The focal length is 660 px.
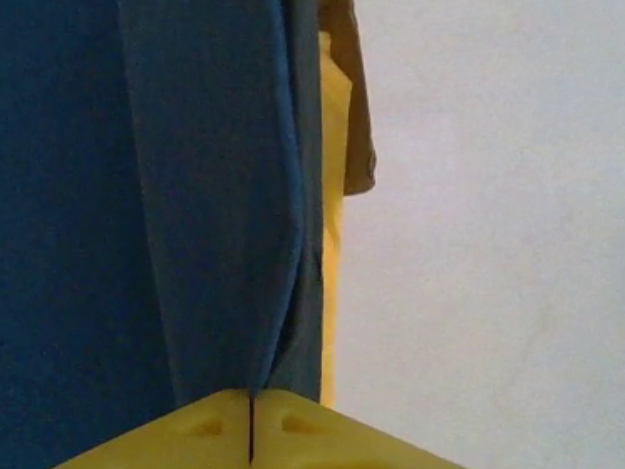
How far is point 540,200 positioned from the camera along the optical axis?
0.970ft

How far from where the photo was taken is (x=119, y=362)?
18.3 cm

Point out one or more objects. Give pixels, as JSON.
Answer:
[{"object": "top blue napkin", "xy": [208, 166]}]

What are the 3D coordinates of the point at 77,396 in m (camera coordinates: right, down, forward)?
(-0.065, 0.045, 0.180)

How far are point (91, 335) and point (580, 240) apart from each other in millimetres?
219

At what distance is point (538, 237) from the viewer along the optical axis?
295mm

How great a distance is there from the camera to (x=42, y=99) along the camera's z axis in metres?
0.173

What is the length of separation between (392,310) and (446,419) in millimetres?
50

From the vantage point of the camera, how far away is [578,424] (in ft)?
0.993

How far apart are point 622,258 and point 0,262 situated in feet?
0.870

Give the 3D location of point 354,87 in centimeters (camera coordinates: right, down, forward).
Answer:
(1.2, -4.4, 19.5)

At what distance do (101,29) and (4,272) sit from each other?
0.073 m

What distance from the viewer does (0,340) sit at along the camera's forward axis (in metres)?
0.174

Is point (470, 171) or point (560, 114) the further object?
point (560, 114)

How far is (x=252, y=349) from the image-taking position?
0.310ft

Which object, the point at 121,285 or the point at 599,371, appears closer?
the point at 121,285

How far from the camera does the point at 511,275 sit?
0.947ft

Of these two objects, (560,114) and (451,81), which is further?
(560,114)
